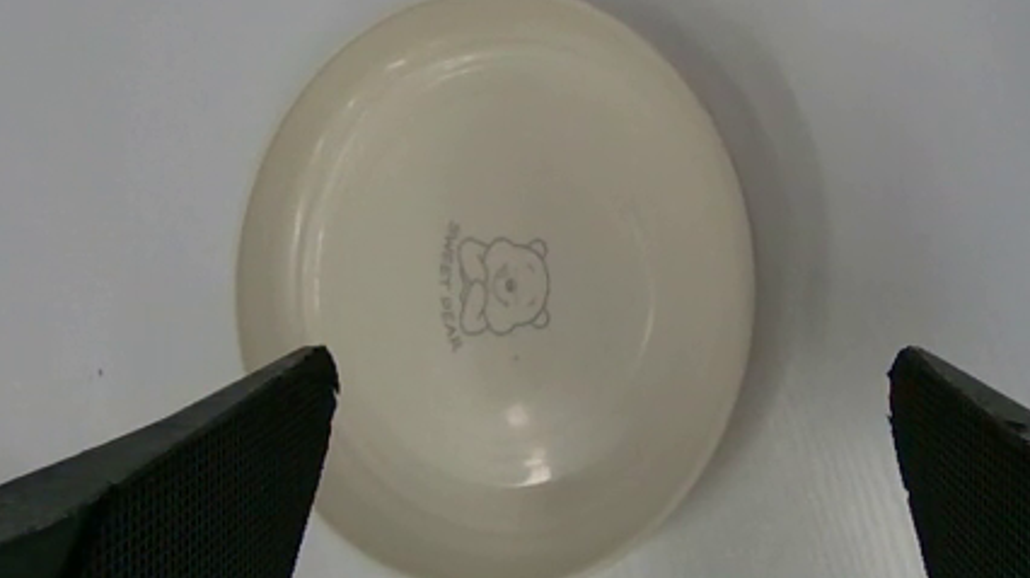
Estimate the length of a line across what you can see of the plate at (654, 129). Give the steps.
True size ~ 19.4 cm
Opposite edges: (370, 27), (630, 546)
Size in the image = sqrt((630 - 370)**2 + (546 - 27)**2) = 580 px
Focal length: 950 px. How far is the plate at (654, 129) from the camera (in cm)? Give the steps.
Depth = focal length * true size / size in the image = 950 * 19.4 / 580 = 31.8 cm
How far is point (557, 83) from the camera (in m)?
0.315
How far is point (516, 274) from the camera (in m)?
0.321
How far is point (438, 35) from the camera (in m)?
0.326
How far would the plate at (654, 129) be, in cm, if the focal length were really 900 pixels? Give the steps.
Depth = focal length * true size / size in the image = 900 * 19.4 / 580 = 30.1 cm
